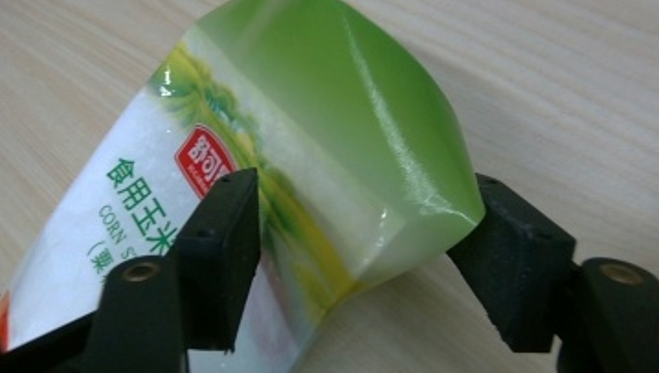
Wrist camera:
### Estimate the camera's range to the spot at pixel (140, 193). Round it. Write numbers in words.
fourteen centimetres

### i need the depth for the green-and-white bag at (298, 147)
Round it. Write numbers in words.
nine centimetres

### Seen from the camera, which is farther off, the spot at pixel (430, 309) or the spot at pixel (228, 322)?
the spot at pixel (430, 309)

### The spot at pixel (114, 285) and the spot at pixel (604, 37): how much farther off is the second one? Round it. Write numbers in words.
eight centimetres

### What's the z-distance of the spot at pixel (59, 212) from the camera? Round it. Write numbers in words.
fifteen centimetres

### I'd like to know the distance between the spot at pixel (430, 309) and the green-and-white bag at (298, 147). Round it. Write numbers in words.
nine centimetres

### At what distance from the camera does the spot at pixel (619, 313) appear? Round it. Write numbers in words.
six centimetres

